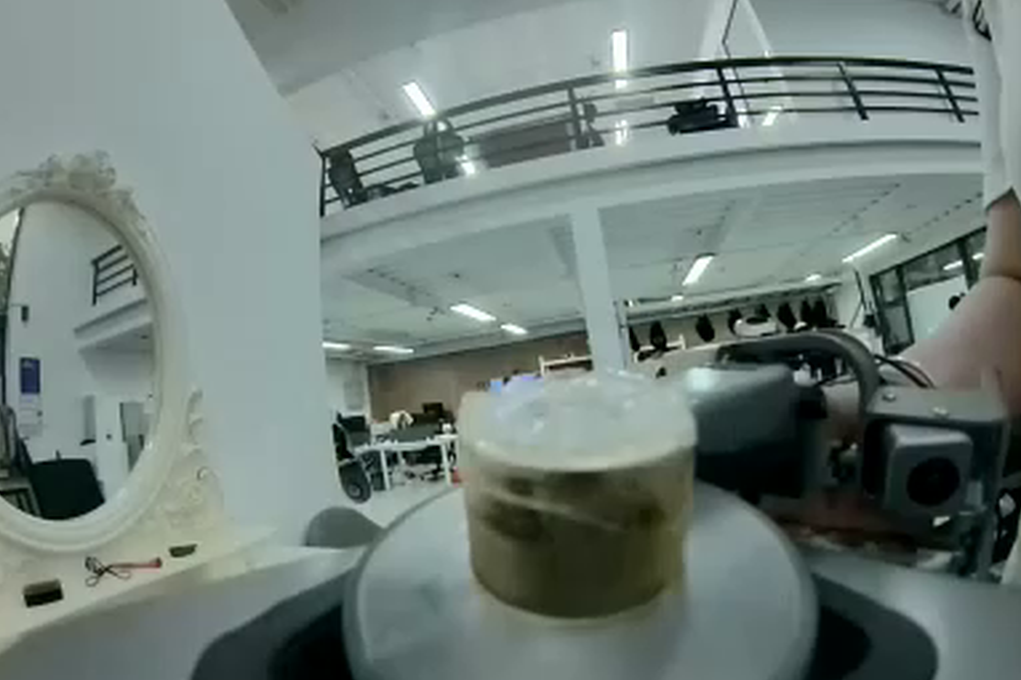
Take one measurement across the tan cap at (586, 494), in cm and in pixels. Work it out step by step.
Physical span ~ 4.3 cm
Edges: (465, 494), (691, 494)
Apparent span = 691 - 465 = 226 px
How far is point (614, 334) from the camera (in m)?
2.745
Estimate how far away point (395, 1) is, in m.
3.252
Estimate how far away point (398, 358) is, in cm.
584.9
